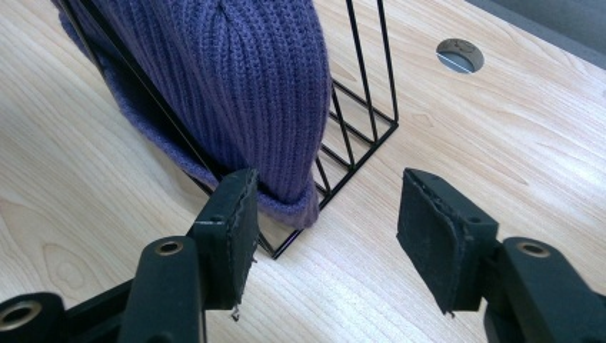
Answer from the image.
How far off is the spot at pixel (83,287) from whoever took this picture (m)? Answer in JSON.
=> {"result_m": 0.212}
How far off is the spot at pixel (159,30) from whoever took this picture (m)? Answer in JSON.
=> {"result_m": 0.132}
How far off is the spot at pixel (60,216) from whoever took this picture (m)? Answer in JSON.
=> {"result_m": 0.233}
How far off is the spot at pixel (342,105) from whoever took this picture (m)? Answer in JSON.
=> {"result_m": 0.287}
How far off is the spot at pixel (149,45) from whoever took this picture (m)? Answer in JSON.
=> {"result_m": 0.137}
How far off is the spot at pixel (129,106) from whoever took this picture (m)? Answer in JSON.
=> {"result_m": 0.185}
